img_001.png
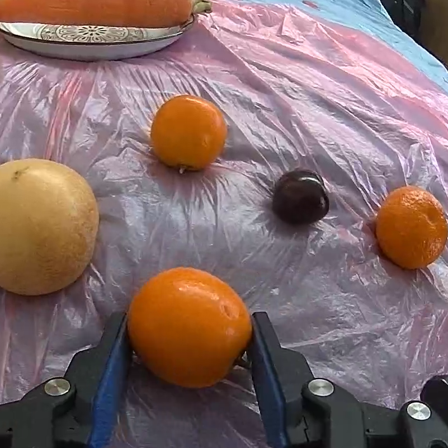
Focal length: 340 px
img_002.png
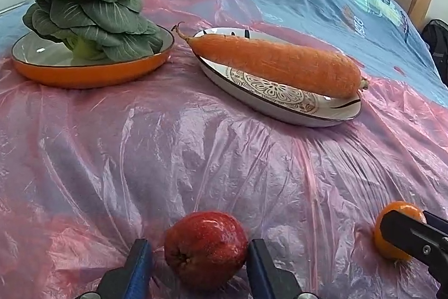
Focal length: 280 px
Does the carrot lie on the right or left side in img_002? right
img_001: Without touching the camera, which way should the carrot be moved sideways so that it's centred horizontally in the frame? right
